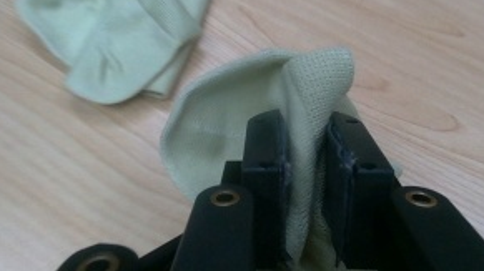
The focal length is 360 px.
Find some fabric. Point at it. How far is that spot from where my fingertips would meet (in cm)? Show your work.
Where the fingertips would meet: at (293, 153), depth ~ 11.2 cm
Fabric: at (115, 22), depth ~ 18.8 cm
Forward = object depth - fingertip depth = 18.8 - 11.2 = 7.6 cm
Right of the fingertips ~ -8.7 cm
Down from the fingertips ~ -6.3 cm
Straight-line distance = sqrt(forward**2 + right**2 + down**2) = sqrt(7.6**2 + (-8.7)**2 + (-6.3)**2) = 13.2 cm
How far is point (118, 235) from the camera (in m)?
0.157
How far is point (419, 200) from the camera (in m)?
0.072
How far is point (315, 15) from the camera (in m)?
0.219
